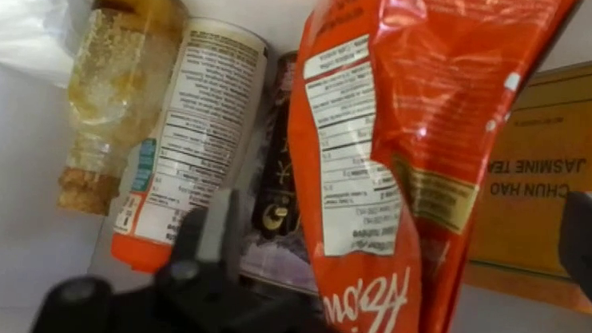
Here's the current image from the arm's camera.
Comparing the white canister with the jasmine tea tin, the nearer to the camera is the jasmine tea tin.
The breadth of the white canister is about 5 cm.
From the lens, the corked bottle is about 29 cm away.
Taking its longest dimension, the white canister measures about 15 cm.
